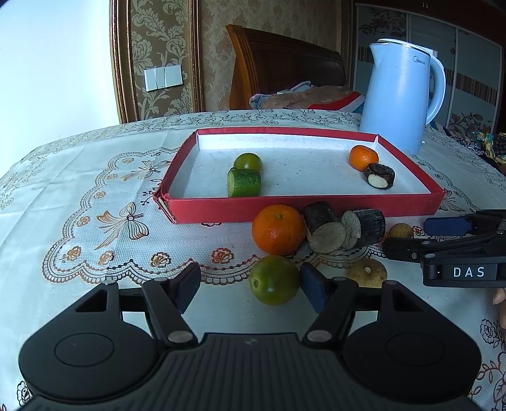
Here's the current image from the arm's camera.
To bring the green citrus fruit at pixel column 274, row 277 to the embroidered white cloth at pixel column 81, row 218, is the motion to the right or to the left in the image?
left

To reach the wooden headboard at pixel column 271, row 63, does the embroidered white cloth at pixel column 81, row 218 need to go left or right, judging by the image?
right

Relative position in the image: is the embroidered white cloth at pixel column 81, row 218 right or left of the tray at pixel column 306, row 167?
left

